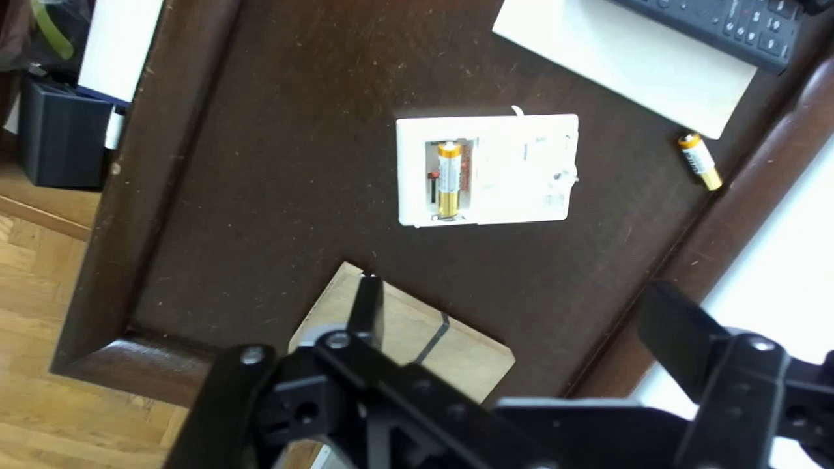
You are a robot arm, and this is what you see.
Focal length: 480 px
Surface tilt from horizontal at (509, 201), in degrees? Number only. 15
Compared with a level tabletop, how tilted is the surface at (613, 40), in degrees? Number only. 6
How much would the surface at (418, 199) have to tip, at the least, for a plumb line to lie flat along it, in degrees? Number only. 81
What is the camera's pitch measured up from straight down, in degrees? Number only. 24
